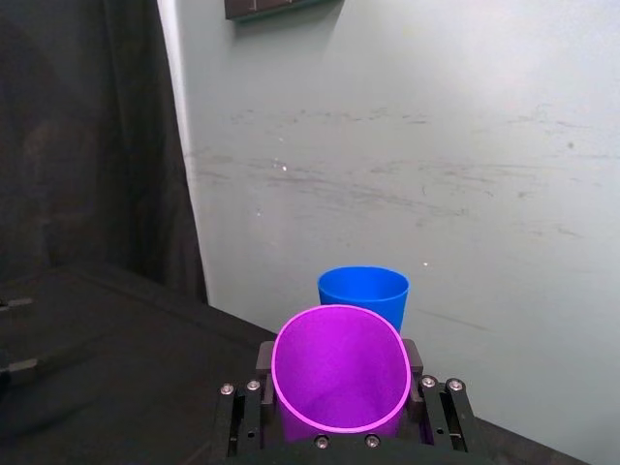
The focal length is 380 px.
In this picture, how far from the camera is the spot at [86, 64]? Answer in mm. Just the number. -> 775
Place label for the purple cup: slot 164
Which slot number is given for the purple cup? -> Slot 164
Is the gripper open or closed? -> Open, with its fingers apart around the purple cup
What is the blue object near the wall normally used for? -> It is a cup, normally used for holding drinks.
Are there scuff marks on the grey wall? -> Yes, there are.
